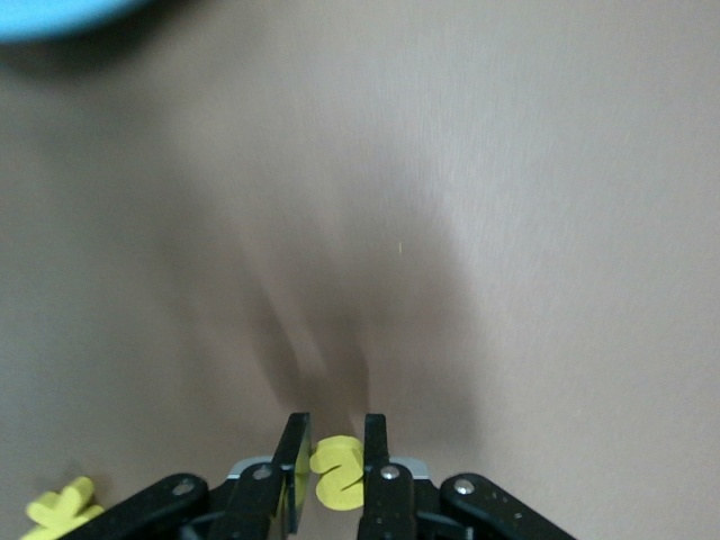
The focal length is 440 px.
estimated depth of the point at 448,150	6.2 in
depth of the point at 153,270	6.6 in
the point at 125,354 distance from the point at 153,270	1.5 in
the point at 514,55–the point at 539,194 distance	1.9 in
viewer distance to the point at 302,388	6.7 in
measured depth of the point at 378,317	6.5 in
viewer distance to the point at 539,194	6.1 in
